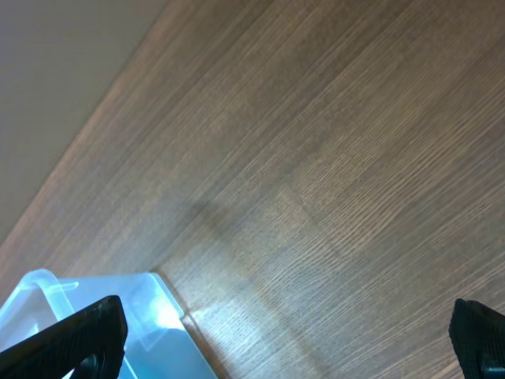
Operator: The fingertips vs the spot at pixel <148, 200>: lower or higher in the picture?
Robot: lower
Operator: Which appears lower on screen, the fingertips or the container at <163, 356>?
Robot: the container at <163, 356>
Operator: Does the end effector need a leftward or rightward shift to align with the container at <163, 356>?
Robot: left
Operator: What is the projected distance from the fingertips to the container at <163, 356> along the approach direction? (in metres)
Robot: 0.167
